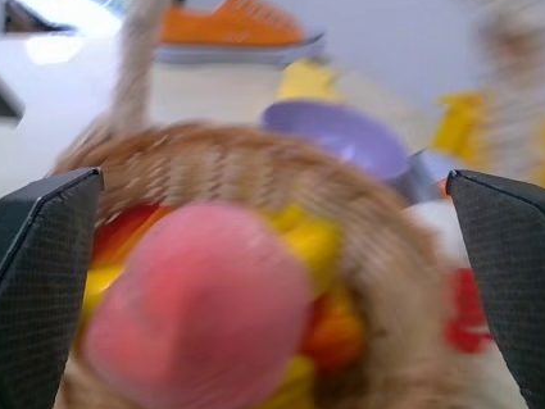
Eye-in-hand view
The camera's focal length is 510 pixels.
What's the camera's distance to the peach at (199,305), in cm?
14.2 cm
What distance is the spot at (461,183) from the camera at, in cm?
10.4 cm
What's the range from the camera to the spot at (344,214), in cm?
29.2 cm
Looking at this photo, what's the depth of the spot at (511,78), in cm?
15.7 cm
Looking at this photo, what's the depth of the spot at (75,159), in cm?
22.5 cm
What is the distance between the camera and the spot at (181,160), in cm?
27.5 cm
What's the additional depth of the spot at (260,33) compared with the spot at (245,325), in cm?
53.5 cm
